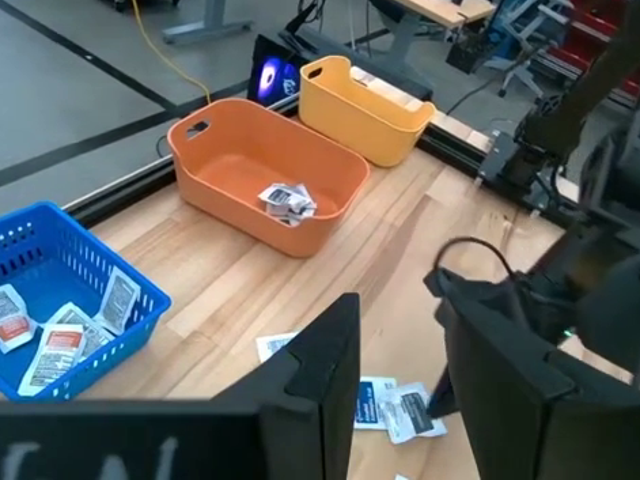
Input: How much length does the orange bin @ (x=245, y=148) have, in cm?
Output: About 21.8 centimetres, I think.
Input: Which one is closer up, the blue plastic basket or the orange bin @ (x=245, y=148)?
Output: The blue plastic basket sits closer.
